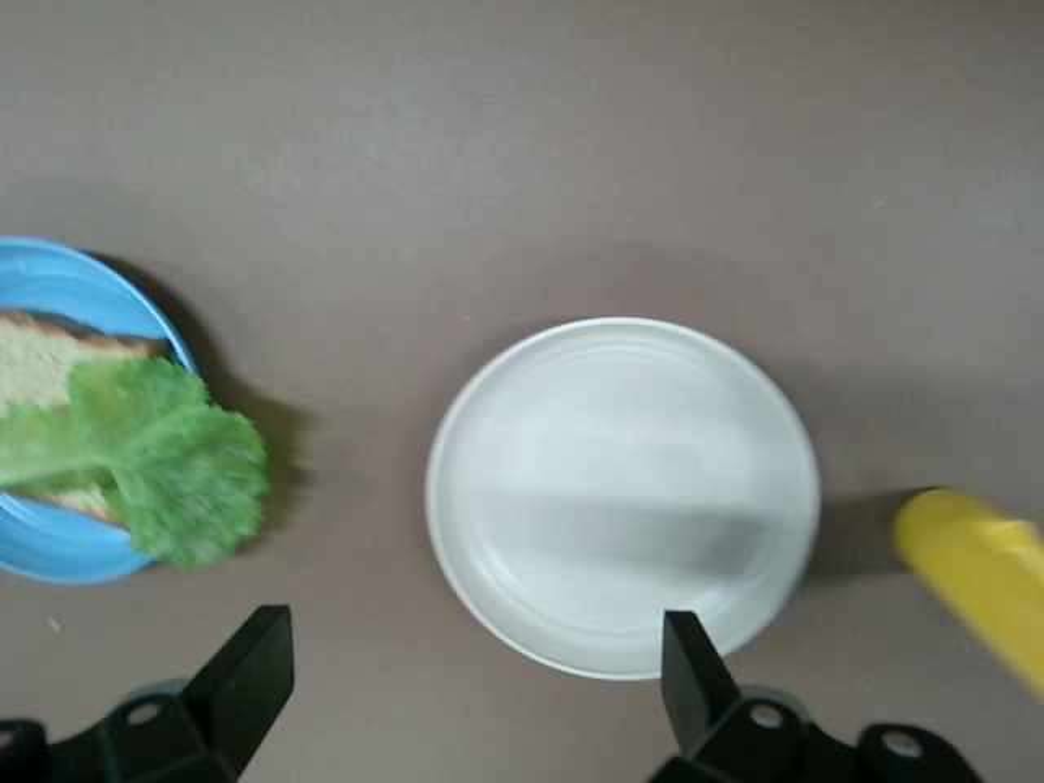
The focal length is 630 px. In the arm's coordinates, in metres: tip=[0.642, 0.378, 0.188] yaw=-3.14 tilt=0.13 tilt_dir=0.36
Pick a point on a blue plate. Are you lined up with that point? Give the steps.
Blue plate: pixel (49, 545)
Where the gripper would land: (543, 451)
Offset right in the picture ≈ -0.305 m
Offset up in the picture ≈ -0.066 m
Picture right, in the arm's axes = (cos(yaw), sin(yaw)) = (cos(-3.14), sin(-3.14)) = (-1.000, -0.002)
Picture up, in the arm's axes = (-sin(yaw), cos(yaw)) = (0.002, -1.000)
Move = offset right × picture right + offset up × picture up = -0.305 × (-1.000, -0.002) + (-0.066) × (0.002, -1.000) = (0.305, 0.067) m
Target = tip + move = (0.642, 0.378) + (0.305, 0.067) = (0.947, 0.445) m
Distance to move = √(0.305² + 0.067²) = 0.312 m
Lined up (within 0.02 m)? 0.312 ≥ 0.02, so no
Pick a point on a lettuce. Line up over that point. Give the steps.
Lettuce: pixel (175, 464)
Where the gripper would land: (543, 451)
Offset right in the picture ≈ -0.195 m
Offset up in the picture ≈ -0.004 m
Picture right, in the arm's axes = (cos(yaw), sin(yaw)) = (cos(-3.14), sin(-3.14)) = (-1.000, -0.002)
Picture up, in the arm's axes = (-sin(yaw), cos(yaw)) = (0.002, -1.000)
Move = offset right × picture right + offset up × picture up = -0.195 × (-1.000, -0.002) + (-0.004) × (0.002, -1.000) = (0.195, 0.004) m
Target = tip + move = (0.642, 0.378) + (0.195, 0.004) = (0.837, 0.382) m
Distance to move = √(0.195² + 0.004²) = 0.195 m
Lined up before the move (within 0.02 m)? 0.195 ≥ 0.02, so no
